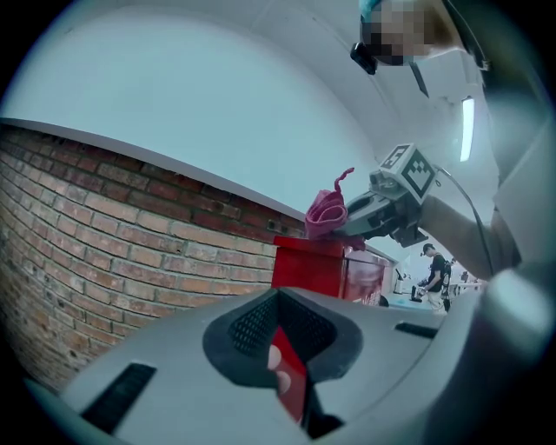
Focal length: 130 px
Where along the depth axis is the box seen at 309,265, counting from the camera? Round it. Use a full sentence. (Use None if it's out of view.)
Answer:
The depth of the box seen at 309,265 is 9 inches.
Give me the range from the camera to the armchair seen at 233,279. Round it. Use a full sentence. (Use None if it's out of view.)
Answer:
None
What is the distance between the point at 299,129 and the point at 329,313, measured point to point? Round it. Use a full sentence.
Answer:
Going straight from the point at 299,129 to the point at 329,313 covers 30 inches.
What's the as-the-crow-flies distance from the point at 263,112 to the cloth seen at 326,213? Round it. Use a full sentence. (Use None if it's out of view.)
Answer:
From the point at 263,112 to the cloth seen at 326,213 it is 23 inches.
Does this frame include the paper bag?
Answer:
no
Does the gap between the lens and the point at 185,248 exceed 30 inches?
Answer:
no
